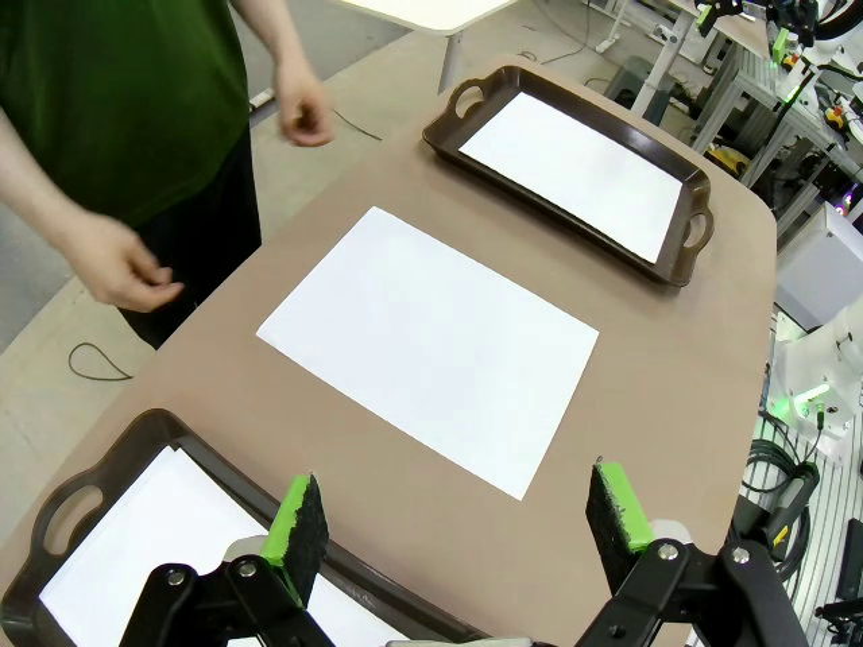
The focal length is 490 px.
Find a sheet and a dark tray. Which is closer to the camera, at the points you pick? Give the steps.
Sheet: at (468, 363), depth ≈ 47.6 cm
Dark tray: at (409, 613), depth ≈ 34.7 cm
Comparison: 34.7 < 47.6
Closer: dark tray
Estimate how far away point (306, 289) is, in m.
0.487
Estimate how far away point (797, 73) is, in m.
1.403
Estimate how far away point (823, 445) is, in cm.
66.2
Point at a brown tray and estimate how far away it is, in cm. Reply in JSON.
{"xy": [448, 134], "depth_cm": 63.1}
